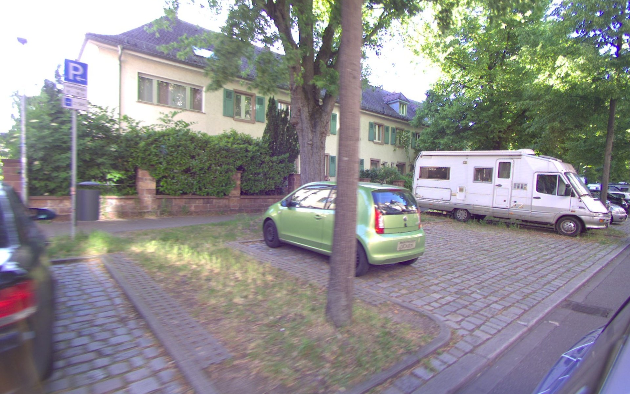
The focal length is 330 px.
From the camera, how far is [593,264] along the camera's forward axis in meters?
6.84

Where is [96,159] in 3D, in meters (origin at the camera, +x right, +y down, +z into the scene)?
(-6.27, -0.95, 9.52)

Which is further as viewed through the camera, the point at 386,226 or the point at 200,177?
the point at 200,177

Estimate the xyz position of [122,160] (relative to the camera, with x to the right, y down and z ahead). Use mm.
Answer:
(-5955, -1003, 10299)

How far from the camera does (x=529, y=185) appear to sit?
11773 mm

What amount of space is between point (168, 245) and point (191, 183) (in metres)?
6.04

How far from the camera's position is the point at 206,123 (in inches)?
635

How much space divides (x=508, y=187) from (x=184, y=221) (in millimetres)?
11598

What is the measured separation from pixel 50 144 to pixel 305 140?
284 inches

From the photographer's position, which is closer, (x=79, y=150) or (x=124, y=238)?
(x=124, y=238)

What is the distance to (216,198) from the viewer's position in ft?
40.4

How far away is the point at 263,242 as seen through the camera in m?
7.46

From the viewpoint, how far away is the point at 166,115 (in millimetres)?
12273

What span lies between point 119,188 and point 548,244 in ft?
43.2

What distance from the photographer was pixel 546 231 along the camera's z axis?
11.3 metres

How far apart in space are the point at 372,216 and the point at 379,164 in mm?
20734

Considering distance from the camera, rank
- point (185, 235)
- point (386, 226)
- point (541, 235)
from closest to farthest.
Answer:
point (386, 226), point (185, 235), point (541, 235)

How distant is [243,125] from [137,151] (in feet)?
24.6

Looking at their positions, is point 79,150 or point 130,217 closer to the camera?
point 79,150

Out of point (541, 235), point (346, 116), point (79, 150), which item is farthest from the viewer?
point (541, 235)

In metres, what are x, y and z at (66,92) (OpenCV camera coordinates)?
(-4.32, -1.72, 5.75)

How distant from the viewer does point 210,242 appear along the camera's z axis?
6693mm

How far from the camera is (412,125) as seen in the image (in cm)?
2775
